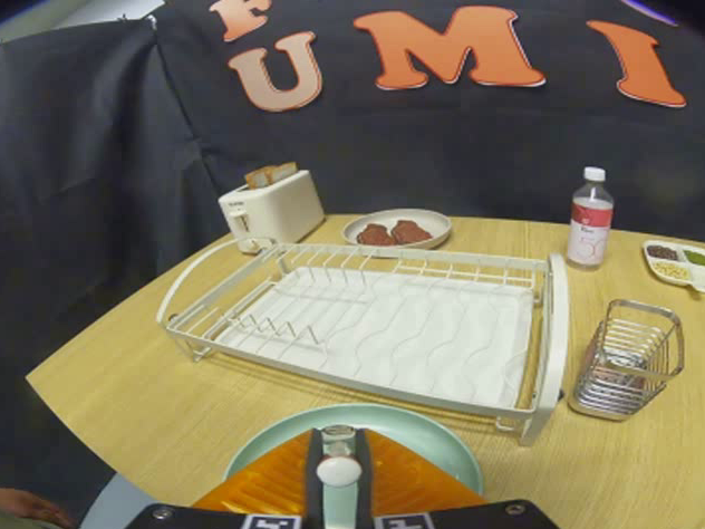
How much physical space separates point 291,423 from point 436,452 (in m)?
0.128

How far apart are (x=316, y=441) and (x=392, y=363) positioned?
0.897 ft

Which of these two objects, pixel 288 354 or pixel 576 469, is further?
pixel 288 354

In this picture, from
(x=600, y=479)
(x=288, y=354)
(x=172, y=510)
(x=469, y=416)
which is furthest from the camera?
(x=288, y=354)

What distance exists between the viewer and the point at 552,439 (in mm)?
242

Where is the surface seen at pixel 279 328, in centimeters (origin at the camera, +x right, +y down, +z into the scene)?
(-10.5, 9.2, 49.0)

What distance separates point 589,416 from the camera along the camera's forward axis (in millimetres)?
247

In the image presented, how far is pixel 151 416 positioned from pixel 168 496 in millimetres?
136

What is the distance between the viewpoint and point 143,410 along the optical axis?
0.359m

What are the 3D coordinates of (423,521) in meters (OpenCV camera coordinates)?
(0.019, 0.061, 0.066)

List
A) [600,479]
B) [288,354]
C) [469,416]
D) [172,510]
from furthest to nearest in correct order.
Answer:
[288,354]
[469,416]
[600,479]
[172,510]

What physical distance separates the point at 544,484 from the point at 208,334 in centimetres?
48.8

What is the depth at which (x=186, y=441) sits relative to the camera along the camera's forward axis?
30.7 centimetres

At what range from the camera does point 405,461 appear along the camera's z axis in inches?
4.11

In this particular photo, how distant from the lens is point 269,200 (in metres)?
0.682

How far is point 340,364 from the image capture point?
397 mm

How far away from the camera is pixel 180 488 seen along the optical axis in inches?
9.77

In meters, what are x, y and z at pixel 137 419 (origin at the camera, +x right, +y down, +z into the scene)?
(-0.273, 0.185, 0.346)

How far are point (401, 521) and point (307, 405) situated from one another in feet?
0.948

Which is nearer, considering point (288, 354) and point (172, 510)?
point (172, 510)

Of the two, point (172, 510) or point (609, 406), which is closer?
point (172, 510)

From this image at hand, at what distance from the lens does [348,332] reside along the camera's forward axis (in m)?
0.455

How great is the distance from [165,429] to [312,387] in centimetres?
18.5
